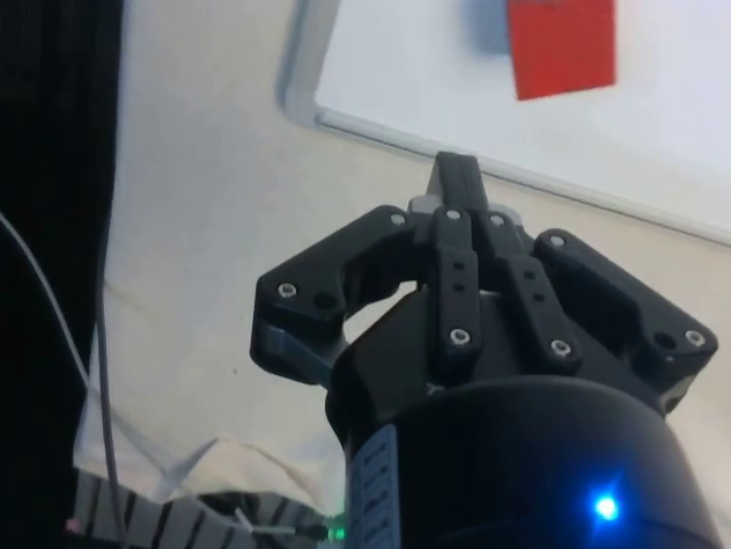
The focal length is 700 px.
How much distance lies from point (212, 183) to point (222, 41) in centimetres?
10.4

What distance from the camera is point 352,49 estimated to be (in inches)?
15.95

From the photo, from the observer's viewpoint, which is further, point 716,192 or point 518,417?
point 716,192

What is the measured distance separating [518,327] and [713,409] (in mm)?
548

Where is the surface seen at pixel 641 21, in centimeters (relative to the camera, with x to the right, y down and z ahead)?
(14.9, -13.6, 38.5)

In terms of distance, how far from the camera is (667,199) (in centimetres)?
46.5

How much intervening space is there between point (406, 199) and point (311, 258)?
0.320 m

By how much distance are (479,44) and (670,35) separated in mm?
103

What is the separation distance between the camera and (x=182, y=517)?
81.8 cm

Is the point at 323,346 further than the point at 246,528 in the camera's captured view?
No

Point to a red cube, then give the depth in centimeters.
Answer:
(560,42), 33.7 centimeters

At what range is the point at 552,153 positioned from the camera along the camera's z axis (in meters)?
0.445

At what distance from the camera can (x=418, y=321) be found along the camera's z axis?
153mm

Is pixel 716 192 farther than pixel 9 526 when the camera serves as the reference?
No

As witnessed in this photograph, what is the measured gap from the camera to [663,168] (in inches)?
17.64

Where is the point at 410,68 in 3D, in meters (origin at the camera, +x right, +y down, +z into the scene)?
(0.026, -0.119, 0.411)

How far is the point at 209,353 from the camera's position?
607 mm

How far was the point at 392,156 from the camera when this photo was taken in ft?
1.508
